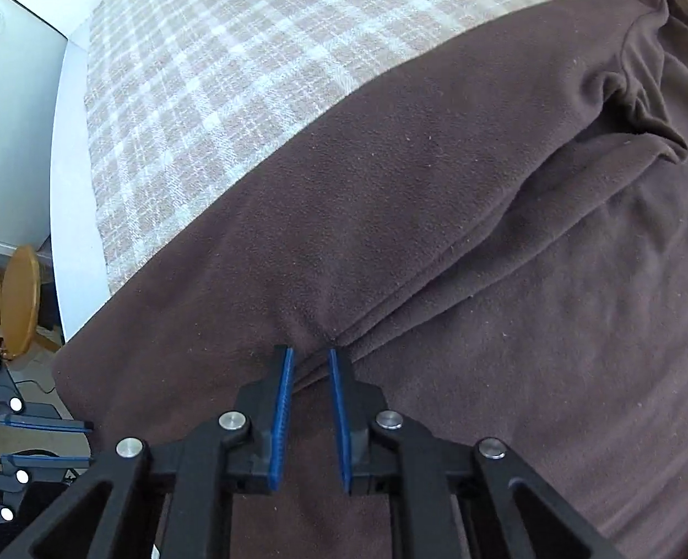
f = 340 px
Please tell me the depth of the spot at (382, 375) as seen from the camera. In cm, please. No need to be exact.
14 cm.
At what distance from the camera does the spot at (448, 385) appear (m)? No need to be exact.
0.14 m.
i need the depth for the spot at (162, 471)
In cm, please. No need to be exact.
6 cm.
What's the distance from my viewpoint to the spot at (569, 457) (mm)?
129 mm.
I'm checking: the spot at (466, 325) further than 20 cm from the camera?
No.
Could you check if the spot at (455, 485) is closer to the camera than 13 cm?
Yes.
